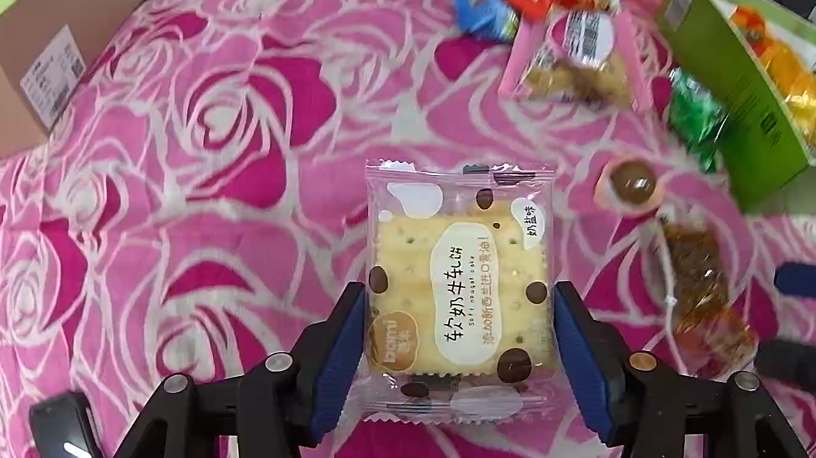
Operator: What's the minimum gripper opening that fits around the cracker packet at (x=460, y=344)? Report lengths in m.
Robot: 0.057 m wide.
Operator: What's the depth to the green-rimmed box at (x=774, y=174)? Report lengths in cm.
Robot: About 16.8 cm.
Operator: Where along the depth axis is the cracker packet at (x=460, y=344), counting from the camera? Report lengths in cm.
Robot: About 10.2 cm.
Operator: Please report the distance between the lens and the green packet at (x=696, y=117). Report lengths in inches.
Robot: Looks like 7.7 in.
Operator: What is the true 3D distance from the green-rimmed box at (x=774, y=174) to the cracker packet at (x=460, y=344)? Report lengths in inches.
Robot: Best guess: 8.2 in.
